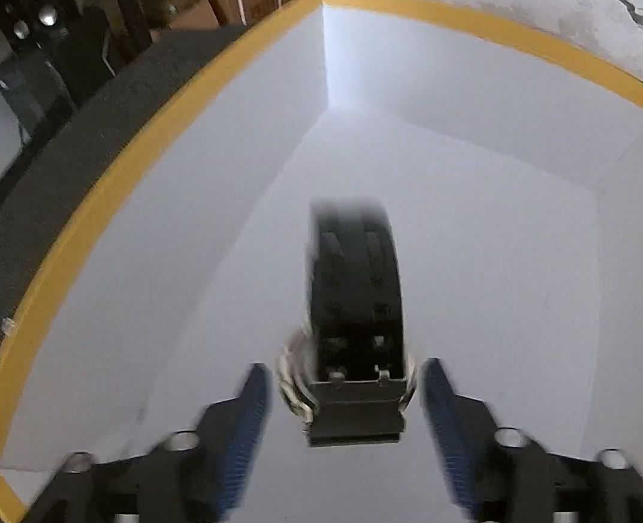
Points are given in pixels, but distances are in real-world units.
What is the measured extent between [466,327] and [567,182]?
153 mm

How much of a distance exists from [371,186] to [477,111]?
0.10m

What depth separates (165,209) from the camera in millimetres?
148

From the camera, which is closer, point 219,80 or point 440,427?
point 440,427

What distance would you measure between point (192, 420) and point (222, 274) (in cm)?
8.5

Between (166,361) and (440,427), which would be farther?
(166,361)

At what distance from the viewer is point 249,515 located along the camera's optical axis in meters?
0.15

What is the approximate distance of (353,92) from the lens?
262 mm

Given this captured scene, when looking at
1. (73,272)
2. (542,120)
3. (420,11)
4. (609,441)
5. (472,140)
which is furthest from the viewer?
(472,140)

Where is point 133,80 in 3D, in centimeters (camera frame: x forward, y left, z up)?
(34.0, 21.4, 20.5)

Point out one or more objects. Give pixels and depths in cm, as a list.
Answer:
- black watch (355,296): 10.2 cm
- yellow-rimmed box (100,223): 11.4 cm

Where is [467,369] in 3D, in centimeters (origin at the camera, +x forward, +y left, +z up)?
(17.7, -7.7, -5.6)

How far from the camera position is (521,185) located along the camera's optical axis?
23.3 cm

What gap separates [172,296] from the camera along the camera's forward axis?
0.17 meters

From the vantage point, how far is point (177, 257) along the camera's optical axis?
6.59 inches

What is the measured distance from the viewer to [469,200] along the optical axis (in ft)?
0.75

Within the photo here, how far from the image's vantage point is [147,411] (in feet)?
0.56

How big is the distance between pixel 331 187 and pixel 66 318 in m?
0.18
